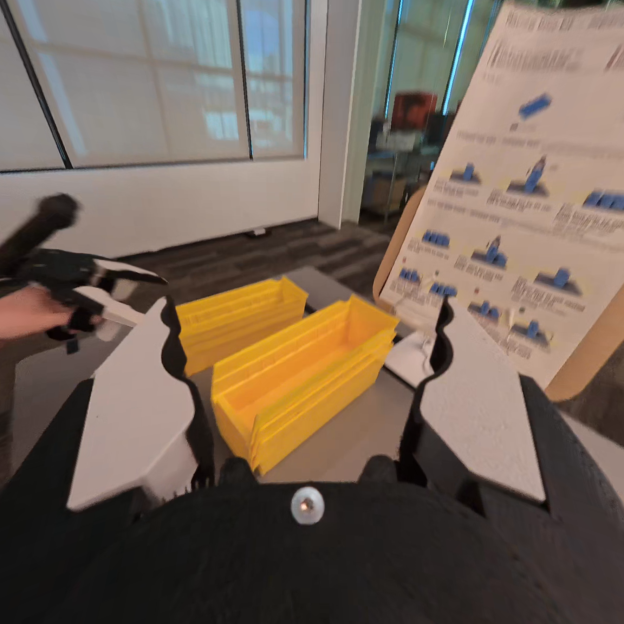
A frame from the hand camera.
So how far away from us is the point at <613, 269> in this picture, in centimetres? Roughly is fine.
The depth is 33 cm.
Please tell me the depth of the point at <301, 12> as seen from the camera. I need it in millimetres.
It's about 2661 mm away.
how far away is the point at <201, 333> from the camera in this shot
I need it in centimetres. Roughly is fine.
The point at <201, 333> sits about 51 cm away.
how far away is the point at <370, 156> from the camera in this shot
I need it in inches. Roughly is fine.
The depth is 138 in.
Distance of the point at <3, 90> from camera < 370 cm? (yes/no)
yes
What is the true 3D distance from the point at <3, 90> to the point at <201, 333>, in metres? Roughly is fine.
~2.61 m
